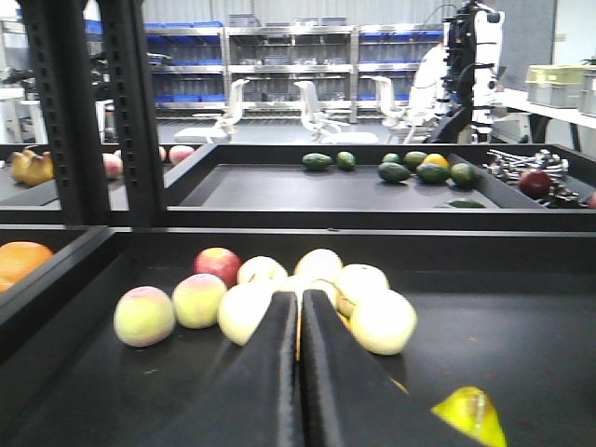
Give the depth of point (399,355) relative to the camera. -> 59.1 centimeters.
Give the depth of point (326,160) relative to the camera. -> 152.1 centimeters.
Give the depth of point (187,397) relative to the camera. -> 53.0 centimeters.
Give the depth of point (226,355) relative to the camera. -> 60.3 centimeters.
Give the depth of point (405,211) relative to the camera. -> 90.6 centimeters.
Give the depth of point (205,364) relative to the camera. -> 58.4 centimeters.
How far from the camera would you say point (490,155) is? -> 155.8 centimeters.
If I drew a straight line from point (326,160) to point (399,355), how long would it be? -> 99.3 centimeters.
